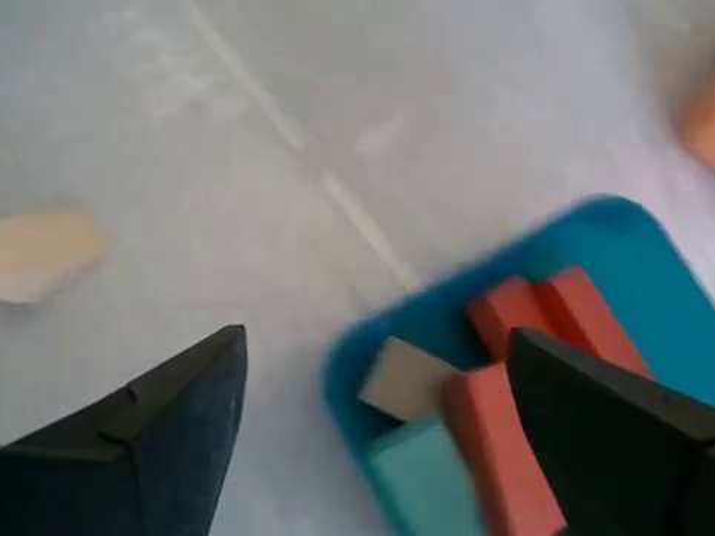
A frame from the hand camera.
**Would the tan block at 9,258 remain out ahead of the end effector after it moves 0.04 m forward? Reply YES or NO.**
YES

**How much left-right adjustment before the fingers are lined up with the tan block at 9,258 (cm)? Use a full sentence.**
For the fingers to line up with the tan block at 9,258, the hand should shift 14.1 cm to the left.

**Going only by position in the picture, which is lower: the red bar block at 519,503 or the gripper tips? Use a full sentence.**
The red bar block at 519,503 is lower in the picture.

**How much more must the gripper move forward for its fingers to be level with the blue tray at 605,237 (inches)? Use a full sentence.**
Counting only the direction the gripper points, the blue tray at 605,237 is ahead of the jaw tips by 3.0 in.

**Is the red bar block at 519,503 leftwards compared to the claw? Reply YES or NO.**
NO

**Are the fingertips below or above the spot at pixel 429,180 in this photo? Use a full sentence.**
The fingertips appear below the spot at pixel 429,180 in the photo.

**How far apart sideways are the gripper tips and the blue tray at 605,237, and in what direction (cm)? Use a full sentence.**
To be in line with the blue tray at 605,237, the fingertips should slide 9.1 cm to the right.

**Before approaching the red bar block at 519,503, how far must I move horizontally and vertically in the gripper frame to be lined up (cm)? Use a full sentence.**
The in-plane displacement from the gripper axis to the red bar block at 519,503 amounts to 5.5 cm to the right and 7.9 cm down.

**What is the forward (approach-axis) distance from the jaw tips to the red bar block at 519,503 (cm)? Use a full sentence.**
Counting only the direction the gripper points, the red bar block at 519,503 is ahead of the jaw tips by 3.1 cm.

